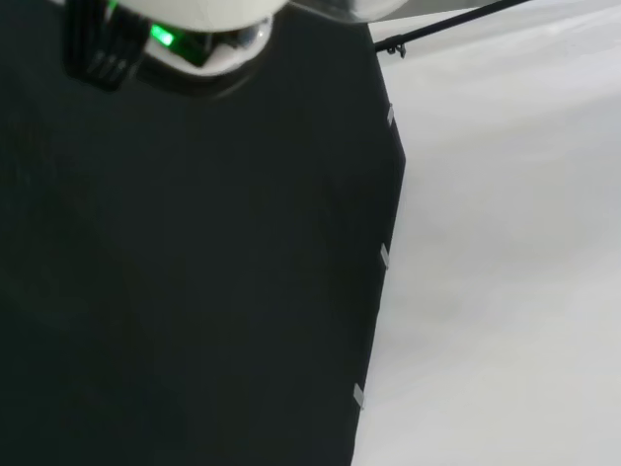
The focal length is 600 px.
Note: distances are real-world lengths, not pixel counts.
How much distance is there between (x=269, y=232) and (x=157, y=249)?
18.7 cm

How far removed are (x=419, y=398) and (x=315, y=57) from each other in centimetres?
48.5

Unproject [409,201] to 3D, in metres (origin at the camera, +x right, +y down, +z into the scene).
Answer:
(0.181, -0.057, 1.105)

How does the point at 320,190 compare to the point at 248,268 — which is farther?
the point at 320,190

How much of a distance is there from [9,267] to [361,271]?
61.7 centimetres

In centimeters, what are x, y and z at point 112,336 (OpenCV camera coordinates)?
(-13.3, 6.9, 40.7)

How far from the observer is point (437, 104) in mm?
1241

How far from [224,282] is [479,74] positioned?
902 mm

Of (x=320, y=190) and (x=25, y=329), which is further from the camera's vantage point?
(x=320, y=190)

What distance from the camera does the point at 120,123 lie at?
0.424m

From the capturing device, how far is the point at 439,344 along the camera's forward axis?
2.920 ft

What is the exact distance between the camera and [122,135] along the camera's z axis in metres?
0.426

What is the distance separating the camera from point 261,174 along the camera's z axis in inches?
24.32

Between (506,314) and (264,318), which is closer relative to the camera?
(264,318)

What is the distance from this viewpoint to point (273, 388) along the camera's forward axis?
0.622 m

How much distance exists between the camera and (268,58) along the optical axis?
64.4 cm

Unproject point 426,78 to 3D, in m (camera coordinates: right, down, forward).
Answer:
(0.248, -0.333, 1.301)

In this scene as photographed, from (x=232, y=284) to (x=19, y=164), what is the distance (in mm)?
245

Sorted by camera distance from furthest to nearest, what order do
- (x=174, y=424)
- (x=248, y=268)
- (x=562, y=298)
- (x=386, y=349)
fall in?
(x=386, y=349), (x=562, y=298), (x=248, y=268), (x=174, y=424)

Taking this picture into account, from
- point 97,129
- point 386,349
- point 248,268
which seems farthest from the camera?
point 386,349

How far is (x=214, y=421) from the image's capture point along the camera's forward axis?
0.518 metres

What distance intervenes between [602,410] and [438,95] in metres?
0.725

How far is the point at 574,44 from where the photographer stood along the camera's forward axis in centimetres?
119.0
